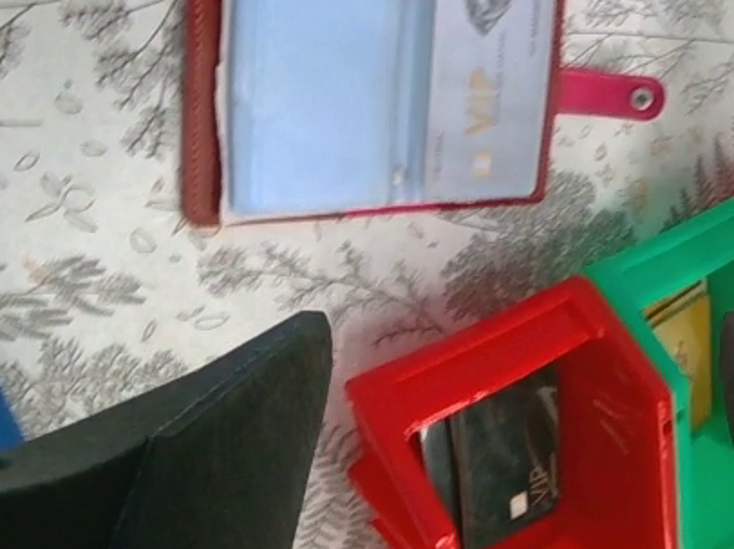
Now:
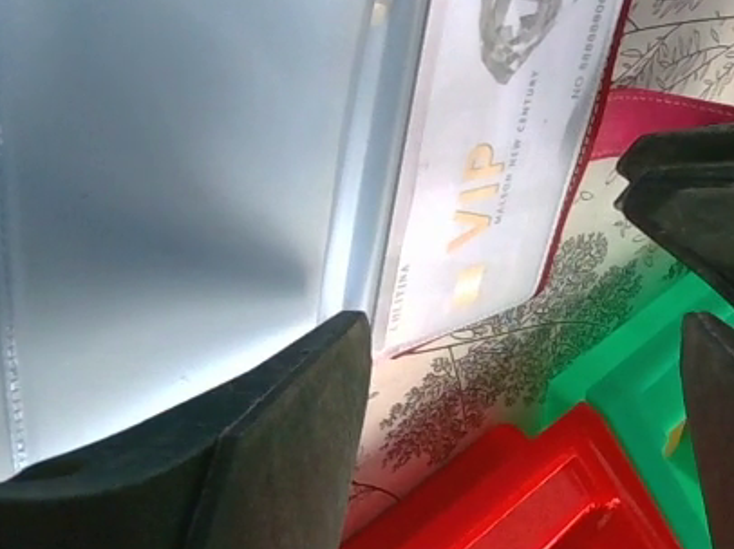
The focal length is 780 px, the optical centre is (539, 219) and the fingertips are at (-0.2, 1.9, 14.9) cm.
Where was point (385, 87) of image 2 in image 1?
[419, 28]
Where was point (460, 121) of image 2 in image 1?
[461, 53]
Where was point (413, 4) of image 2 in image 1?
out of view
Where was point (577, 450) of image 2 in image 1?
[571, 295]
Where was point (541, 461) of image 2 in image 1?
[546, 300]
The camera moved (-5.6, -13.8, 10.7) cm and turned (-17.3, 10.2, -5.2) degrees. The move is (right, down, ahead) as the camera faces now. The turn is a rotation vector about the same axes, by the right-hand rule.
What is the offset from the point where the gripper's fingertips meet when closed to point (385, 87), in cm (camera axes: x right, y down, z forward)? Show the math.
In image 1: (419, 28)
Lens distortion: small
Corrected for the turn = (419, 28) rotated by (17.3, -10.2, 5.2) degrees = (276, -288)
Disparity in y = -288 − 87 = -375 px
Pixels from centre = -288 − 219 = -507 px
Depth = (focal length × move down − pixels from centre × move ahead) ÷ disparity = (780 × (-13.8) − (-507) × 10.7) ÷ (-375) = (-10764 − (-5424.9)) ÷ (-375) = -5339.1 ÷ (-375) = 14.2 cm
Right of the camera = (x − centre x) × depth ÷ focal length = (385 − 539) × 14.2 ÷ 780 = -2.8 cm
Down from the camera = (y − centre y) × depth ÷ focal length = (87 − 219) × 14.2 ÷ 780 = -2.4 cm
From the fingertips = (right, down, depth) − fingertips = (-2.8, -2.4, 14.2) − (-0.2, 1.9, 14.9) = (-2.6, -4.3, -0.7) cm
If I closed now, would that point be between the fingertips? no
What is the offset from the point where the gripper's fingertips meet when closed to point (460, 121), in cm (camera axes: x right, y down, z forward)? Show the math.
In image 1: (461, 53)
Lens distortion: small
Corrected for the turn = (461, 53) rotated by (17.3, -10.2, 5.2) degrees = (327, -246)
Disparity in y = -246 − 121 = -367 px
Pixels from centre = -246 − 219 = -465 px
Depth = (focal length × move down − pixels from centre × move ahead) ÷ disparity = (780 × (-13.8) − (-465) × 10.7) ÷ (-367) = (-10764 − (-4975.5)) ÷ (-367) = -5788.5 ÷ (-367) = 15.8 cm
Right of the camera = (x − centre x) × depth ÷ focal length = (460 − 539) × 15.8 ÷ 780 = -1.6 cm
Down from the camera = (y − centre y) × depth ÷ focal length = (121 − 219) × 15.8 ÷ 780 = -2.0 cm
From the fingertips = (right, down, depth) − fingertips = (-1.6, -2.0, 15.8) − (-0.2, 1.9, 14.9) = (-1.4, -3.9, 0.9) cm
If I closed now, would that point be between the fingertips? no
